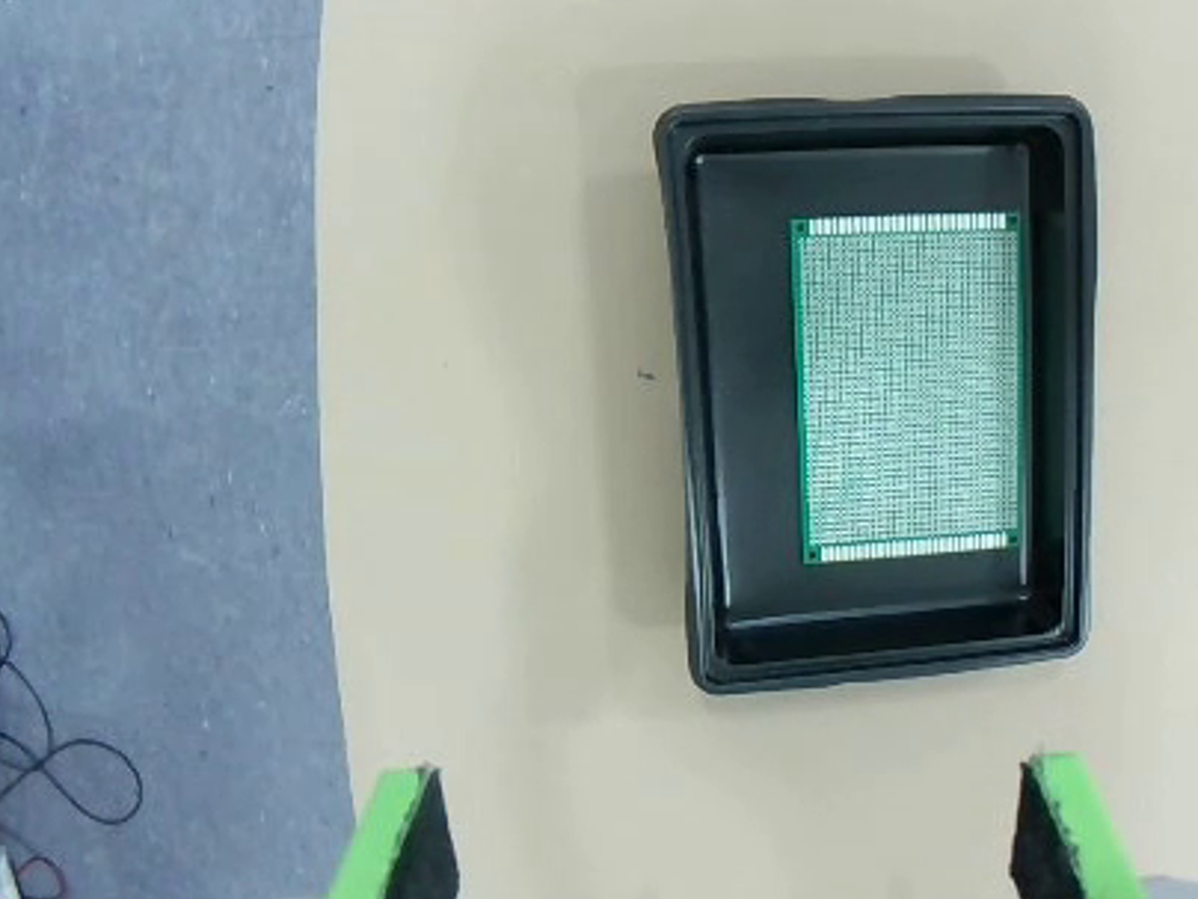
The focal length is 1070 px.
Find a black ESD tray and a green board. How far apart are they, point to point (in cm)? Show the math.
Black ESD tray: pixel (775, 621), depth ≈ 37.5 cm
Green board: pixel (905, 301), depth ≈ 35.3 cm
Gap across the image ≈ 11.8 cm
Depth gap = 37.5 - 35.3 = 2.2 cm
Straight-line distance = sqrt(gap across the image^2 + depth gap^2) = sqrt(11.8^2 + 2.2^2) = 12.0 cm
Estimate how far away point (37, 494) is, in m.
1.19
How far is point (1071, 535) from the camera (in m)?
0.35
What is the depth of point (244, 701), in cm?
128.0
